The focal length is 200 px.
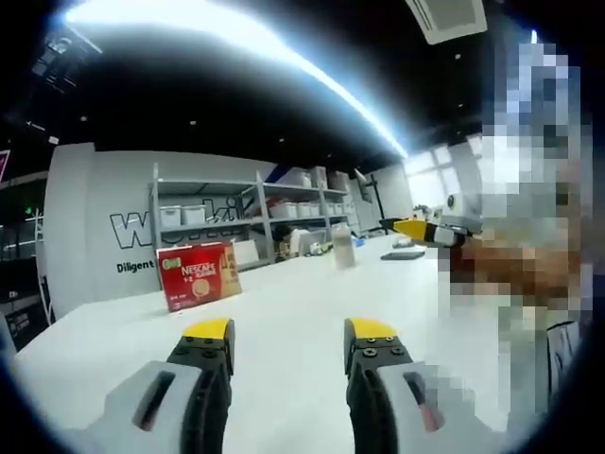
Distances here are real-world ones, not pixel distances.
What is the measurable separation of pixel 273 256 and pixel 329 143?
96.41 inches

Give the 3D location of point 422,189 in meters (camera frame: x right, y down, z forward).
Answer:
(3.335, -1.002, 4.440)

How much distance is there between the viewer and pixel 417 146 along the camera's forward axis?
4068 millimetres

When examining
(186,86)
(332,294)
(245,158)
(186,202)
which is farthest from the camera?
(245,158)

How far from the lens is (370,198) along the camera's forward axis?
218.7 centimetres

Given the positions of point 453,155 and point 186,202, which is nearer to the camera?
point 186,202

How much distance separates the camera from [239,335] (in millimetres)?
285

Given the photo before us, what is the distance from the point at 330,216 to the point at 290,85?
8.351ft

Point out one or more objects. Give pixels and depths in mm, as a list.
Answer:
- white counter (284,332): 278 mm
- cup (343,245): 708 mm
- red Nescafe box (197,275): 502 mm

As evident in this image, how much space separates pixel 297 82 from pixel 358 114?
134.4cm

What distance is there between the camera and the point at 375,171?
209.88 inches

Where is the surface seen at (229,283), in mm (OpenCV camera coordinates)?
(-201, 168, 568)

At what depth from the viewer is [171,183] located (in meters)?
1.915

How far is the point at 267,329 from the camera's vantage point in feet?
0.982

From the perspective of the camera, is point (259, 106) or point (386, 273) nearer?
point (386, 273)

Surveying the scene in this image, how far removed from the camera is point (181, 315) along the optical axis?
0.411 metres

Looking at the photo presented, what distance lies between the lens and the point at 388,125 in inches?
120.92

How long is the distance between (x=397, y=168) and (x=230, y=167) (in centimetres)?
434.9
